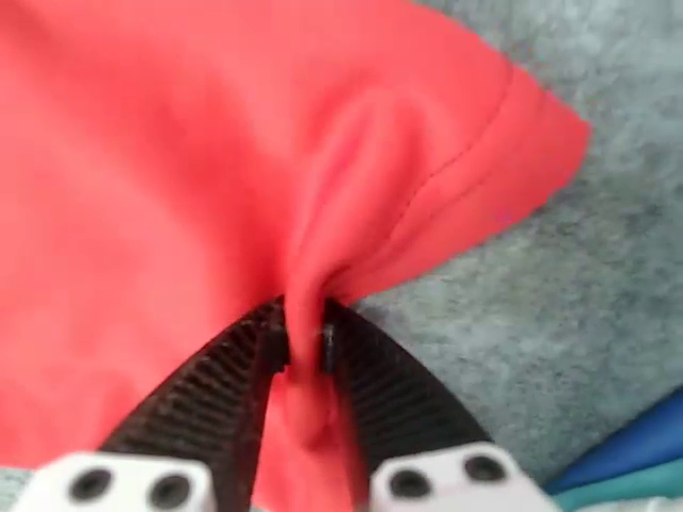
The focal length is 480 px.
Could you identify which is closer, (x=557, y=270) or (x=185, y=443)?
(x=185, y=443)

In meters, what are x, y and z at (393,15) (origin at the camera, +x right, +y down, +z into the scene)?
(0.010, -0.039, 0.080)

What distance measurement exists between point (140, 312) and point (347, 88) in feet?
0.252

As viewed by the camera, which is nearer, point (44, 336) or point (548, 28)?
point (548, 28)

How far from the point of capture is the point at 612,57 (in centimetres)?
8.5

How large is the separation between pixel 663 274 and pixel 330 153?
0.255 feet

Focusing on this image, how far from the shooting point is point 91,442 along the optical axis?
0.451ft

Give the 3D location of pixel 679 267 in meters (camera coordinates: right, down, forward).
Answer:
(0.075, 0.004, 0.105)

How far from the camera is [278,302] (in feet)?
0.393

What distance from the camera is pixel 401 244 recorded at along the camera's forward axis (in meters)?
0.103

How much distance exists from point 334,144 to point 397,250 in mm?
27

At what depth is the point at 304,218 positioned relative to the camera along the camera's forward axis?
0.338 feet

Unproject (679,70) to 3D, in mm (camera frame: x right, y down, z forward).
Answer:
(60, -31, 85)

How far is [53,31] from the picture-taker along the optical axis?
0.289 ft

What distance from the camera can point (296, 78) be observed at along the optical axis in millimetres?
87

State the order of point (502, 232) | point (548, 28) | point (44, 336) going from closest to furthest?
point (548, 28)
point (502, 232)
point (44, 336)

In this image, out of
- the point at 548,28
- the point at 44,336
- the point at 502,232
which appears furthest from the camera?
the point at 44,336

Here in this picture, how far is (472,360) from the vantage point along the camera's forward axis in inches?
4.97

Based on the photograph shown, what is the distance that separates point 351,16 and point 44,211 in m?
0.080

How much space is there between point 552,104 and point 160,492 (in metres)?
0.091

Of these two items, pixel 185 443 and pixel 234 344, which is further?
pixel 234 344

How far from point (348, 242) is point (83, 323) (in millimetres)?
75

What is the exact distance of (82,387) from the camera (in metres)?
0.133
